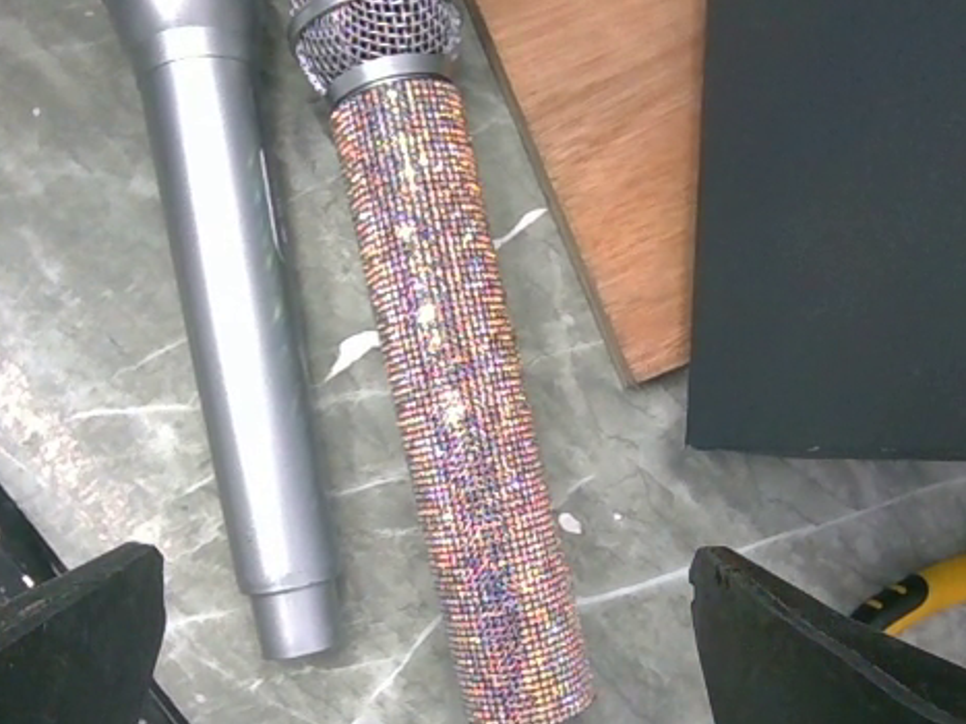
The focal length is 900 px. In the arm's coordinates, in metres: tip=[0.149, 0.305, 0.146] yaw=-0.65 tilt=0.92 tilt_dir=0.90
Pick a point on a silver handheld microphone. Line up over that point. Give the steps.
Silver handheld microphone: pixel (180, 1)
Where the gripper would land: (430, 535)
Gap right in the picture ≈ -0.068 m
Gap up in the picture ≈ 0.148 m
Picture right, in the arm's axes = (cos(yaw), sin(yaw)) = (cos(-0.65), sin(-0.65)) = (0.796, -0.605)
Picture up, in the arm's axes = (-sin(yaw), cos(yaw)) = (0.605, 0.796)
Move = gap right * picture right + gap up * picture up = -0.068 * (0.796, -0.605) + 0.148 * (0.605, 0.796) = (0.035, 0.159) m
New position = tip + move = (0.149, 0.305) + (0.035, 0.159) = (0.184, 0.464) m
Length of the move = sqrt(0.035^2 + 0.159^2) = 0.163 m
Lined up already (within 0.02 m)? 0.163 >= 0.02, so no
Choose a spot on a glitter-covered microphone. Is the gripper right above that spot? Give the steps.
Glitter-covered microphone: pixel (377, 25)
Where the gripper would land: (430, 535)
Gap right in the picture ≈ -0.014 m
Gap up in the picture ≈ 0.138 m
Picture right, in the arm's axes = (cos(yaw), sin(yaw)) = (cos(-0.65), sin(-0.65)) = (0.796, -0.605)
Picture up, in the arm's axes = (-sin(yaw), cos(yaw)) = (0.605, 0.796)
Move = gap right * picture right + gap up * picture up = -0.014 * (0.796, -0.605) + 0.138 * (0.605, 0.796) = (0.072, 0.118) m
New position = tip + move = (0.149, 0.305) + (0.072, 0.118) = (0.221, 0.423) m
Length of the move = sqrt(0.072^2 + 0.118^2) = 0.138 m
Lined up (within 0.02 m)? 0.138 >= 0.02, so no
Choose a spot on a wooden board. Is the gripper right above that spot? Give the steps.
Wooden board: pixel (590, 19)
Where the gripper would land: (430, 535)
Gap right in the picture ≈ 0.050 m
Gap up in the picture ≈ 0.160 m
Picture right, in the arm's axes = (cos(yaw), sin(yaw)) = (cos(-0.65), sin(-0.65)) = (0.796, -0.605)
Picture up, in the arm's axes = (-sin(yaw), cos(yaw)) = (0.605, 0.796)
Move = gap right * picture right + gap up * picture up = 0.050 * (0.796, -0.605) + 0.160 * (0.605, 0.796) = (0.137, 0.097) m
New position = tip + move = (0.149, 0.305) + (0.137, 0.097) = (0.286, 0.402) m
Length of the move = sqrt(0.137^2 + 0.097^2) = 0.168 m
Lined up (within 0.02 m)? 0.168 >= 0.02, so no
